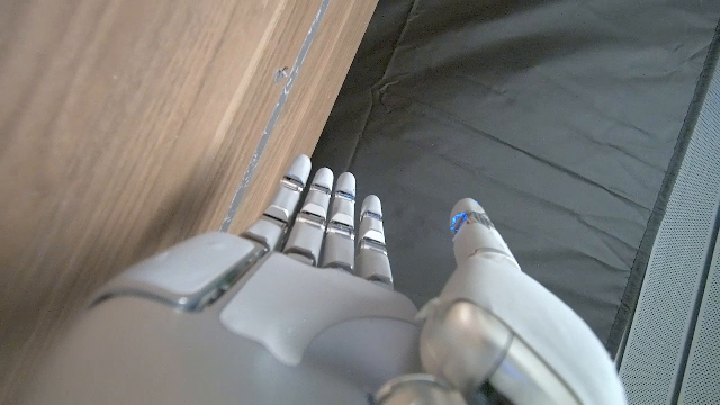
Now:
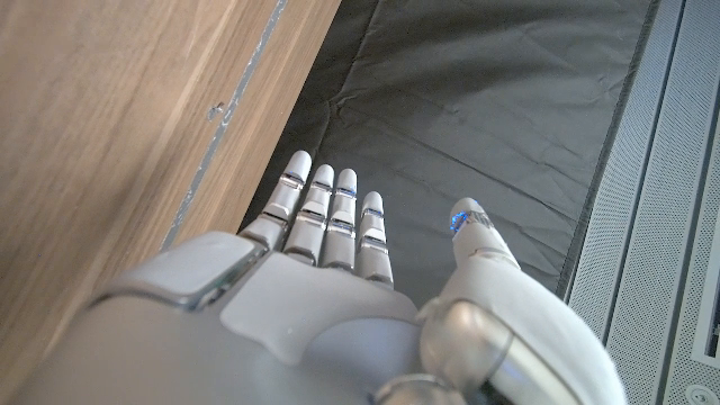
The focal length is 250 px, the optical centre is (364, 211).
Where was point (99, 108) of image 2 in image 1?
[200, 38]
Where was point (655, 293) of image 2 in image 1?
out of view
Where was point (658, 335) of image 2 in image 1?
out of view
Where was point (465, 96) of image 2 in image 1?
[514, 75]
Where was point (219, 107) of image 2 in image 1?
[284, 71]
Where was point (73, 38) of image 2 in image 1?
out of view
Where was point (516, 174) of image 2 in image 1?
[575, 157]
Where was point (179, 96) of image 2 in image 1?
[256, 48]
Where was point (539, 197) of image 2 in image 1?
[602, 182]
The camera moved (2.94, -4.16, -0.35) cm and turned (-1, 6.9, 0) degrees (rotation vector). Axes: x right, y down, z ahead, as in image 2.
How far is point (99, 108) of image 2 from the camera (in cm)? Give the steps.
In image 1: (200, 38)
Lens distortion: small, but non-square pixels can throw off triangulation
Estimated depth: about 12.8 cm
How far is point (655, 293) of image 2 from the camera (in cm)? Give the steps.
In image 1: out of view, so can't triangulate
Estimated depth: about 110.0 cm
